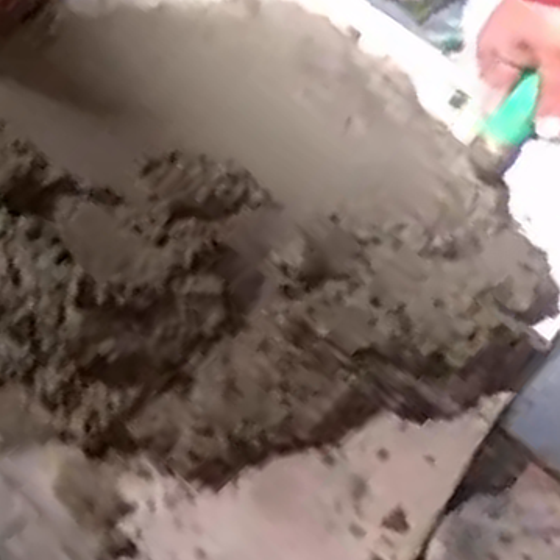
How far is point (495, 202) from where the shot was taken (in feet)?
2.152

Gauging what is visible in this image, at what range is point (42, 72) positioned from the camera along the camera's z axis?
1138 millimetres

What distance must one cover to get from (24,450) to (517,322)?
1.752 ft

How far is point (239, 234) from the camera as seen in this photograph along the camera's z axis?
1030 mm

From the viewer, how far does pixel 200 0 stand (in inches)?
48.88

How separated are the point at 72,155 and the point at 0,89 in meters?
0.111

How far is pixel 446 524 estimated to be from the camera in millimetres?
939

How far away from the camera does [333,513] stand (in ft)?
3.136

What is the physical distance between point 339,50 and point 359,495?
494mm

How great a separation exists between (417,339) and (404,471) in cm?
42.9

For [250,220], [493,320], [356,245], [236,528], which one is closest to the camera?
[493,320]

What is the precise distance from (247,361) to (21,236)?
0.477m

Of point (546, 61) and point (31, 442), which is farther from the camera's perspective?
point (31, 442)

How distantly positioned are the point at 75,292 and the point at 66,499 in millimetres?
170

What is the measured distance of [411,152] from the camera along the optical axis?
3.728 ft

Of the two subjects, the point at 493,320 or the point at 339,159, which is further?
the point at 339,159

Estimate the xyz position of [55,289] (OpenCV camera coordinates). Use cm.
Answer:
(-18.4, 0.7, 97.8)

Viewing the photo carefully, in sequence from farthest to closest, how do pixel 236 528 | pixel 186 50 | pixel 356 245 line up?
pixel 186 50 → pixel 236 528 → pixel 356 245

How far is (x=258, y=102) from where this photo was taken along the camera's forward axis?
116.2 cm

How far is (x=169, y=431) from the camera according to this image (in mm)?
966

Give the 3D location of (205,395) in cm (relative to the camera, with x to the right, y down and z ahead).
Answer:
(-3.7, 5.6, 59.2)

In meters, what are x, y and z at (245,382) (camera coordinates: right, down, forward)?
(-0.017, 0.049, 0.579)

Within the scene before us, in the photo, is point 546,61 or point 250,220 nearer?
point 546,61
